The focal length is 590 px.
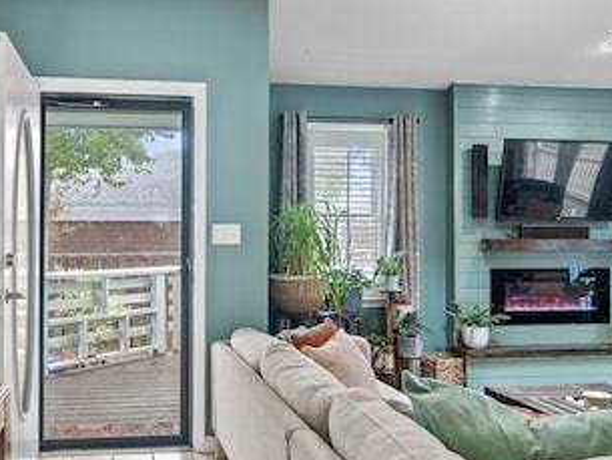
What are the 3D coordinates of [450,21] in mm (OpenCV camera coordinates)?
(888, -1343, 4010)

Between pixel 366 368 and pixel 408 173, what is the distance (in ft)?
9.41

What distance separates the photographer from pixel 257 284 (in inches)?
132

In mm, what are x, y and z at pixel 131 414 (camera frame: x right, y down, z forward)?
(-1168, 1228, 3743)

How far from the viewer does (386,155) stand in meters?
5.30

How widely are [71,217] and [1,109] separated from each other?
2513 millimetres

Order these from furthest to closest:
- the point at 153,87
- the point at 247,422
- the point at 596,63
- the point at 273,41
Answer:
the point at 596,63 → the point at 273,41 → the point at 153,87 → the point at 247,422

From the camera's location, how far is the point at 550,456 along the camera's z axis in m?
1.36

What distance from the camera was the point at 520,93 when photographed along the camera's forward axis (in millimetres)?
5466

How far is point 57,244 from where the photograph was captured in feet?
15.2

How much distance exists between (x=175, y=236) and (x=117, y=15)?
7.56 ft

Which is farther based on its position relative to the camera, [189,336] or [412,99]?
[412,99]

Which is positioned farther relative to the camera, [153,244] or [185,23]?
[153,244]

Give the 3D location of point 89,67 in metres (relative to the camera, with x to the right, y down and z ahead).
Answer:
(-1.20, -0.90, 3.07)

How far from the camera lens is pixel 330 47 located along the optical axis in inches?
170

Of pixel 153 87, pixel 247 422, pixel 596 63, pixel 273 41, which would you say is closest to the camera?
pixel 247 422

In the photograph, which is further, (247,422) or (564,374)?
(564,374)

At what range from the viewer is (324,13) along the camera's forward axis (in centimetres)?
373

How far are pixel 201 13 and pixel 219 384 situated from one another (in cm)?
203

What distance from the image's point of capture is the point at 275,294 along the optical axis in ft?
12.2

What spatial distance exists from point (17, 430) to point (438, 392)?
1.99m

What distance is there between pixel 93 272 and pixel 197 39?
8.09ft

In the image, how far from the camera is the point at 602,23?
13.9 ft
